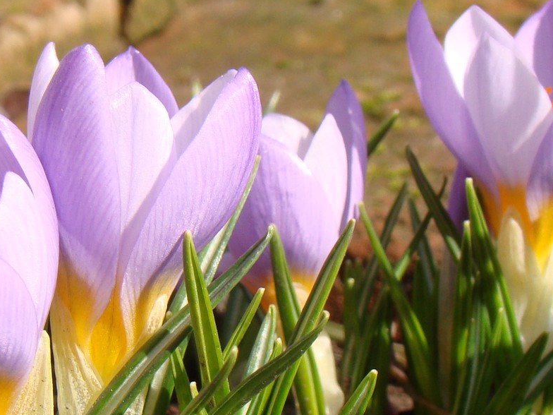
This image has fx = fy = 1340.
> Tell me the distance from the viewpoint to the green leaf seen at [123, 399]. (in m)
0.161 meters.
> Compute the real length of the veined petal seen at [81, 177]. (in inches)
1.3 inches.
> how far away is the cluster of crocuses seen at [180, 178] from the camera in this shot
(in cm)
15.3 centimeters.
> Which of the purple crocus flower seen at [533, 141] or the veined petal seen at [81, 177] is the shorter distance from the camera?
The veined petal.
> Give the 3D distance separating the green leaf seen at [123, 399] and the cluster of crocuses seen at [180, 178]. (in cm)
2.8 centimeters.
